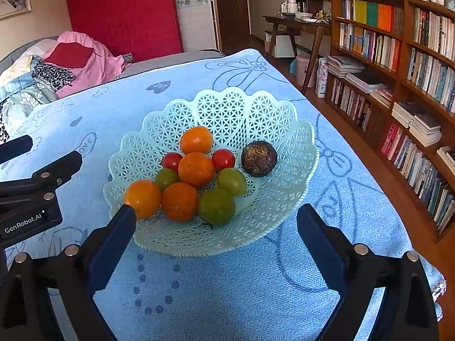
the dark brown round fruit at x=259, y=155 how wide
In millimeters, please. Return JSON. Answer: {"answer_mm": 38}
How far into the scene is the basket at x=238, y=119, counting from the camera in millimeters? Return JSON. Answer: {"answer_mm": 270}
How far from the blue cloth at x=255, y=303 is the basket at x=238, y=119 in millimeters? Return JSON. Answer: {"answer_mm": 214}
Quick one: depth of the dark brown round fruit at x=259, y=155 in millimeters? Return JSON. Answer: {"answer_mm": 210}
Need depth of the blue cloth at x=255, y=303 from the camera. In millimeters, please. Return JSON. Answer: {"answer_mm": 129}
